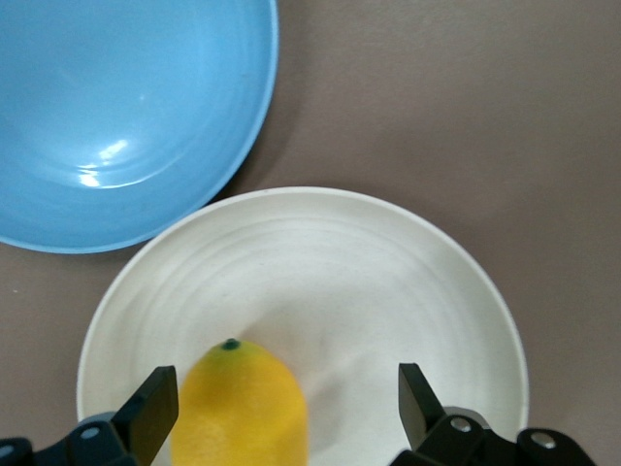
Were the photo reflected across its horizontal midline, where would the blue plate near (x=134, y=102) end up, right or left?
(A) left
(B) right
A
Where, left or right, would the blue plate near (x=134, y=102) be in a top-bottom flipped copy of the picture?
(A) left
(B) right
A
